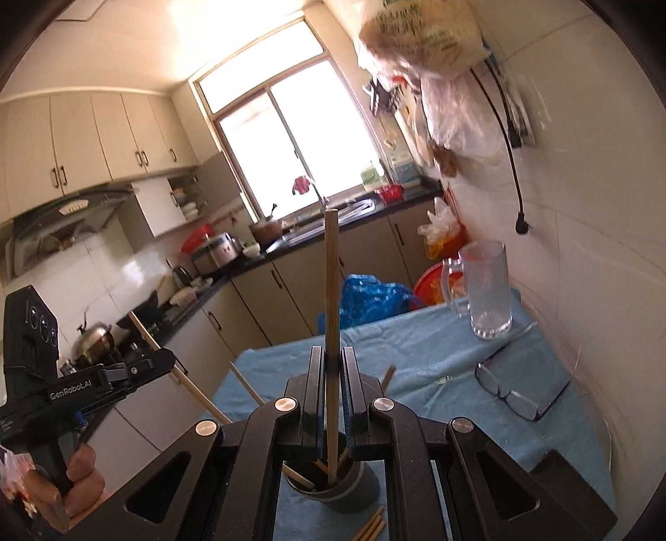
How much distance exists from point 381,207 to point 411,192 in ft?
0.803

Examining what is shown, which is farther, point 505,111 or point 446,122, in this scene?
point 446,122

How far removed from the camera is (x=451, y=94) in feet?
1.311

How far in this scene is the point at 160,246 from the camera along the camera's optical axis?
1.702m

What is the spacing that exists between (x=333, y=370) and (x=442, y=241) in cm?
110.6

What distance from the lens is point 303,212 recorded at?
2.011 m

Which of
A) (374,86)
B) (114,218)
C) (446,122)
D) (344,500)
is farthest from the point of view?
(114,218)

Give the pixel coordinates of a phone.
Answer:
(572, 491)

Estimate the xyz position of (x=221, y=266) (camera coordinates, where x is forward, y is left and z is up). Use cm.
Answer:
(159.6, 71.0, 14.0)

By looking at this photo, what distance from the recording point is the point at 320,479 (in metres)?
0.218

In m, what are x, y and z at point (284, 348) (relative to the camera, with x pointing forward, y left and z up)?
(0.627, 0.111, -0.153)

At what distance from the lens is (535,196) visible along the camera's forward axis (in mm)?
379

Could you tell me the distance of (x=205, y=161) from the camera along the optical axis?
1.805m

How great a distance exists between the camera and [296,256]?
149.7 cm

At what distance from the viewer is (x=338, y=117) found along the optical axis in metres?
1.629

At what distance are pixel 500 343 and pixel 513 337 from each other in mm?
26

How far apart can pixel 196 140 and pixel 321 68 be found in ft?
3.956

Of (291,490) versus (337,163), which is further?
(337,163)
